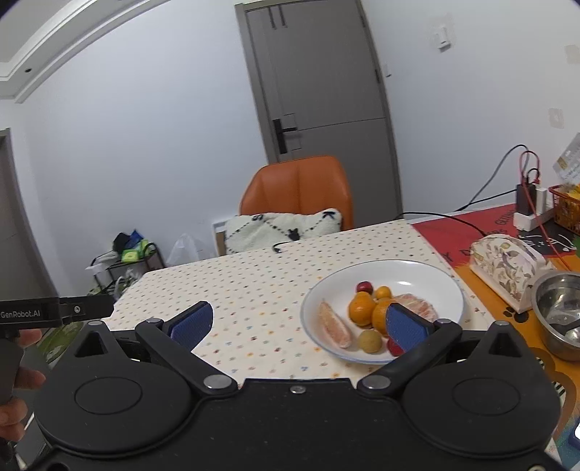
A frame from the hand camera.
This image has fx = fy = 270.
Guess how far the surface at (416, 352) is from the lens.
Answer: 6.8 centimeters
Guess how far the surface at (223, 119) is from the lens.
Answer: 163.5 centimeters
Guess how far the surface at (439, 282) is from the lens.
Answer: 32.6 centimeters
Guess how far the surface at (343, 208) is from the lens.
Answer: 93.6 centimeters
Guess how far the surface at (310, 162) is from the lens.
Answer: 106.3 centimeters
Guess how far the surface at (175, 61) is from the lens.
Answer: 145.2 centimeters
